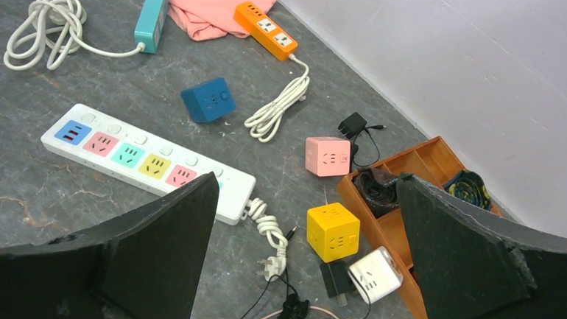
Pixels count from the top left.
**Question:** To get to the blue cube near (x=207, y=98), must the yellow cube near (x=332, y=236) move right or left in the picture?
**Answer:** left

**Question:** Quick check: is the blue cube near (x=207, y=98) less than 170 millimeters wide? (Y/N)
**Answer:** Y

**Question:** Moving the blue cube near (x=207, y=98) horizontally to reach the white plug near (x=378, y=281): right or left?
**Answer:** right

